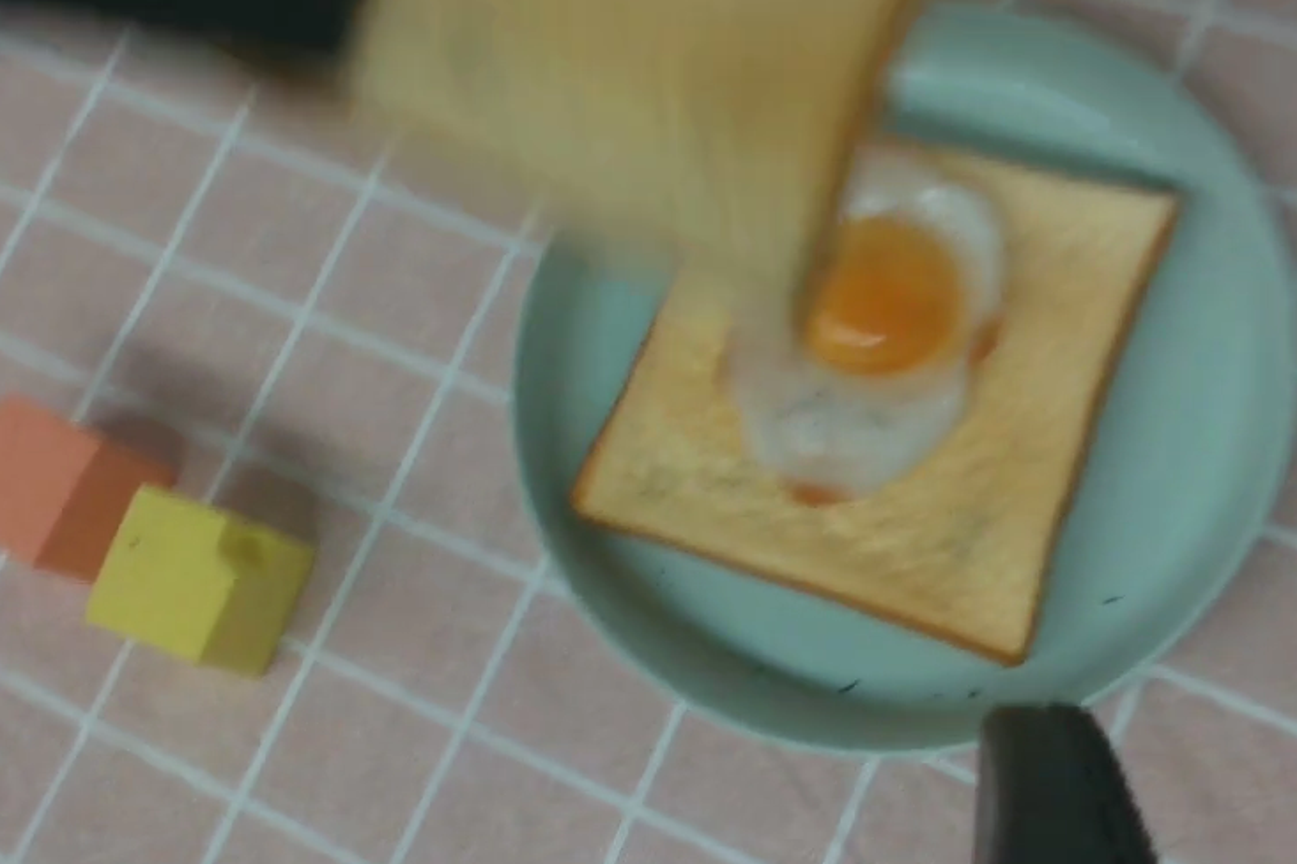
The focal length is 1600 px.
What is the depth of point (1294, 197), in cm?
39.5
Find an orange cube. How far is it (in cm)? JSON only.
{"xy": [46, 482], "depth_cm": 41.2}
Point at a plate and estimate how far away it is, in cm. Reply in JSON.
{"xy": [1014, 87], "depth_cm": 41.0}
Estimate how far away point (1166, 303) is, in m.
0.390
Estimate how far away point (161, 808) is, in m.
0.421
